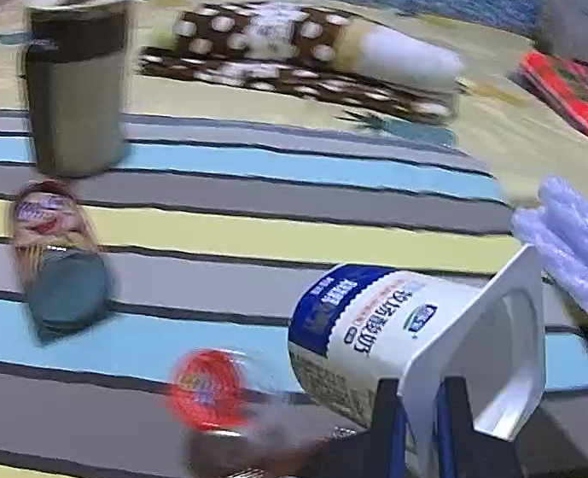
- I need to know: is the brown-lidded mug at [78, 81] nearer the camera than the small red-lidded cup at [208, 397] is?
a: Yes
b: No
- b
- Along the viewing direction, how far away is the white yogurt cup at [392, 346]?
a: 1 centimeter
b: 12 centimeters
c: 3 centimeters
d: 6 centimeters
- b
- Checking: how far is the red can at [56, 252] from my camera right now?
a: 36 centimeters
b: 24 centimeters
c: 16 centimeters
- b
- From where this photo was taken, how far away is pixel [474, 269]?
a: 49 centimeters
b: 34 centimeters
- b
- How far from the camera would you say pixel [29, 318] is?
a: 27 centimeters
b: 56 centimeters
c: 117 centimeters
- a
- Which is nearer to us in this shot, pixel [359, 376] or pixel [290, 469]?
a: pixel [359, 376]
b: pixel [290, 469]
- a
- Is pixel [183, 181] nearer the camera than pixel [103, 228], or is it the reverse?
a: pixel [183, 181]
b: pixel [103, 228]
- b
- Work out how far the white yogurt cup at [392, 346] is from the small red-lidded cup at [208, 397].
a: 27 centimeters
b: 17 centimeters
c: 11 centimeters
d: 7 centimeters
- c
